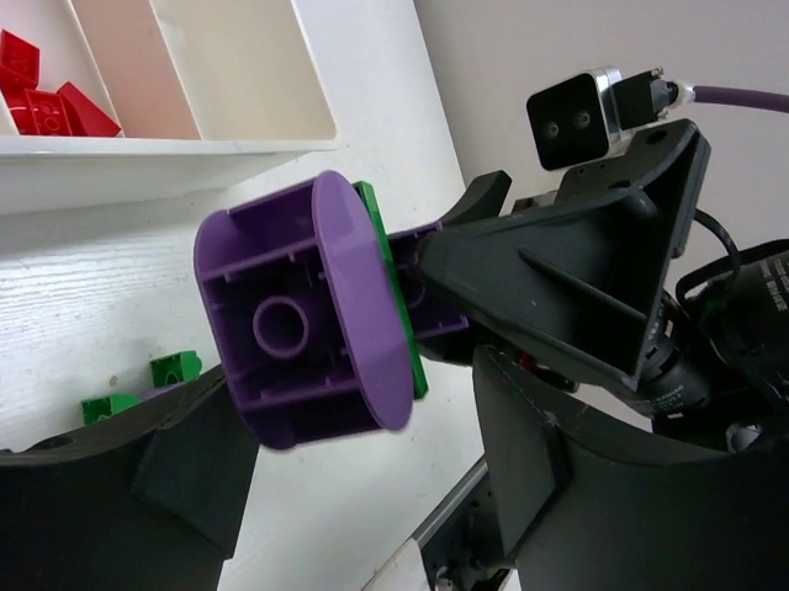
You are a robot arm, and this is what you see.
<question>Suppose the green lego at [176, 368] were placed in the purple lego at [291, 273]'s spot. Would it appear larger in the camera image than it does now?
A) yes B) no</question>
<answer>A</answer>
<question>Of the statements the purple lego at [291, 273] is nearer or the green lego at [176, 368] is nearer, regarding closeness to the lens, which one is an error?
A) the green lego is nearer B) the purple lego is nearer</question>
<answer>A</answer>
